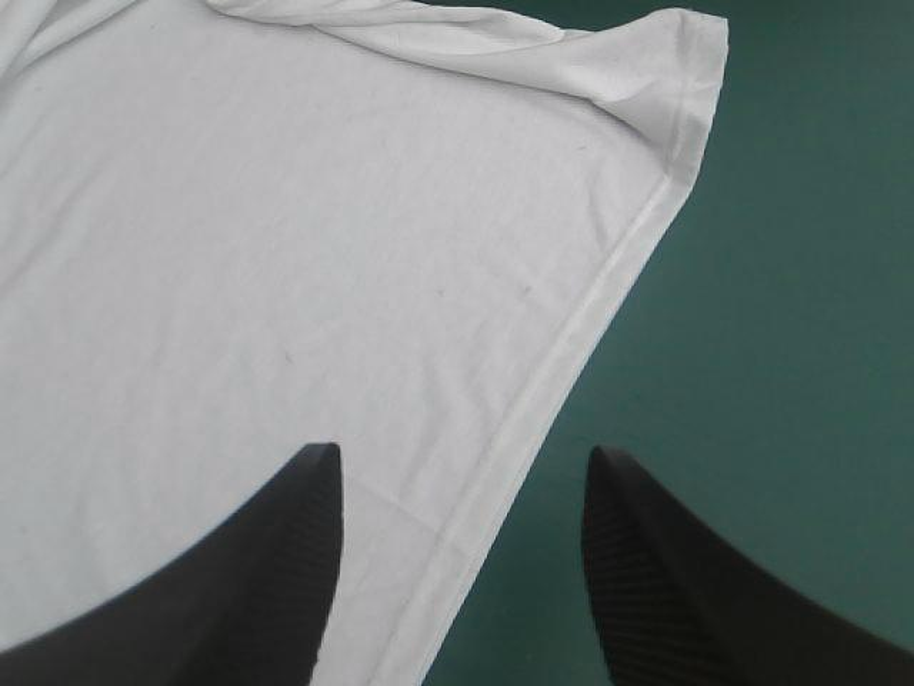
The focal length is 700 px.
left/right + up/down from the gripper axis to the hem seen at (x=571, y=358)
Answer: 6.1 cm right, 8.7 cm down
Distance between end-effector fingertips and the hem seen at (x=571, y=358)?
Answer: 26.9 cm
